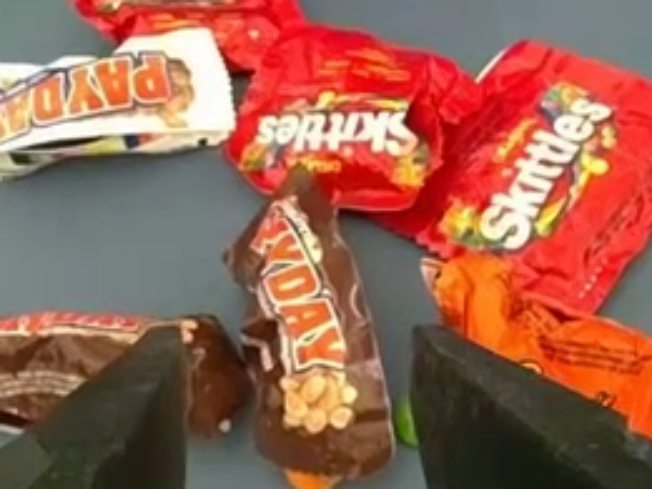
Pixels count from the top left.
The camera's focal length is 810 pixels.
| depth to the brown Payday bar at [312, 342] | 7.6 in |
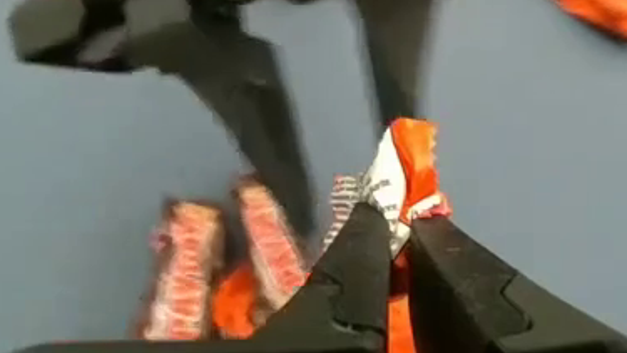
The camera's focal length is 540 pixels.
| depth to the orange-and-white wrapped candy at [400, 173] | 4.1 in |
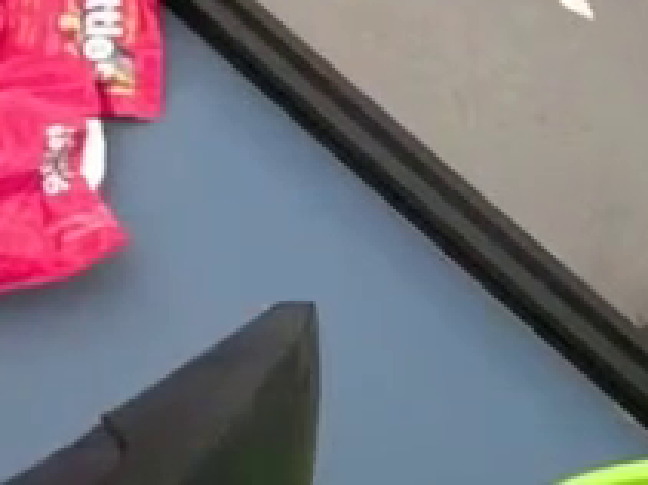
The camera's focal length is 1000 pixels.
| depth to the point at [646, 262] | 53.4 in |
